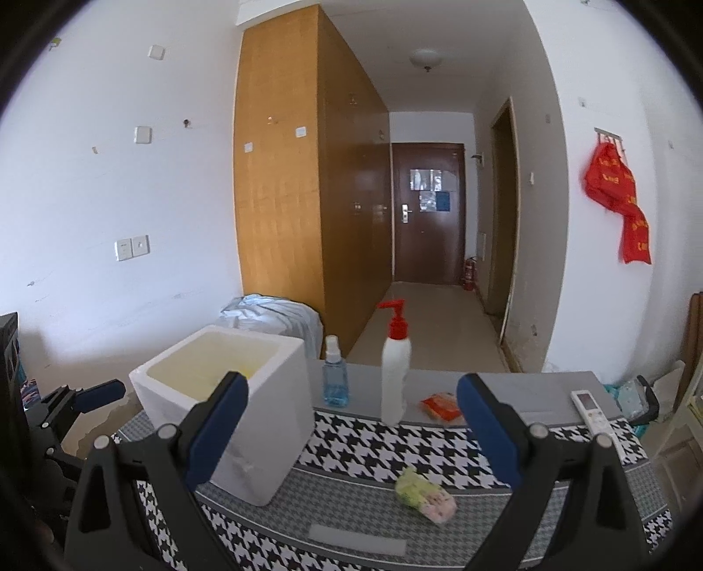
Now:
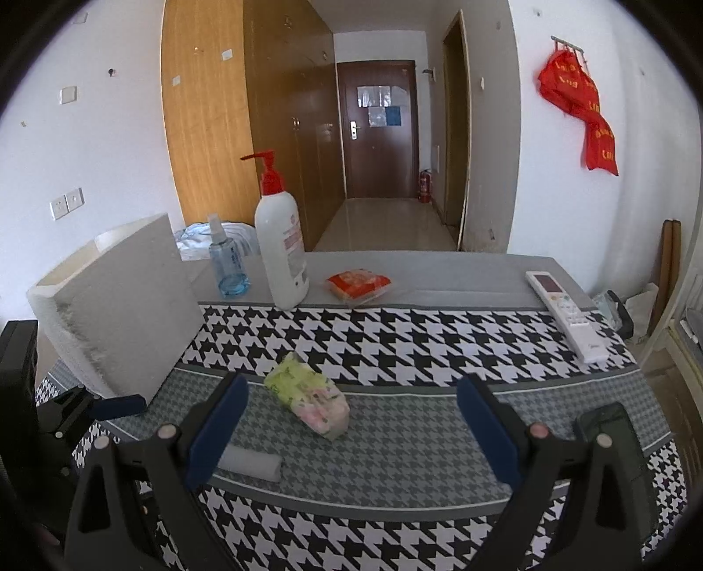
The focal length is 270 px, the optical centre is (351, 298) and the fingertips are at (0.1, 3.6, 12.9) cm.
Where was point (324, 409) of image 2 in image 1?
[441, 507]
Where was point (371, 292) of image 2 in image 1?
[459, 416]
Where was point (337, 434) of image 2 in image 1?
[445, 523]
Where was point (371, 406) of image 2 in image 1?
[465, 503]
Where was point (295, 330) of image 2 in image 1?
[401, 444]
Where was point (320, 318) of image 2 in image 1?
[420, 435]
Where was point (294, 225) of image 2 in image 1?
[409, 361]
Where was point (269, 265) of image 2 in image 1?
[386, 393]
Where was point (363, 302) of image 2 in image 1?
[453, 424]
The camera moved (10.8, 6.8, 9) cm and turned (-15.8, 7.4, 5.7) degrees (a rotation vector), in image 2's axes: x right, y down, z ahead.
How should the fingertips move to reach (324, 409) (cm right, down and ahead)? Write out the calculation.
Match in image 1: (441, 507)
Lens distortion: too large to triangulate
Depth by eye ≈ 19.5 cm
Right of the camera ≈ -2.1 cm
Down from the camera ≈ 8.5 cm
From the fingertips = (right, down, depth) - fingertips = (-2.1, 8.5, 19.5) - (0.1, 3.6, 12.9) = (-2.2, 4.9, 6.6) cm
Between the fingers? no
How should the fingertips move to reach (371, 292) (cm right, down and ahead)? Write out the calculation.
Match in image 1: (459, 416)
Lens distortion: too large to triangulate
Depth by eye ≈ 33.6 cm
Right of the camera = (x - centre x) · depth / focal length = (371 - 351) · 33.6 / 270 = 2.5 cm
Down from the camera = (y - centre y) · depth / focal length = (292 - 298) · 33.6 / 270 = -0.7 cm
From the fingertips = (right, down, depth) - fingertips = (2.5, -0.7, 33.6) - (0.1, 3.6, 12.9) = (2.4, -4.3, 20.7) cm
Between the fingers? no
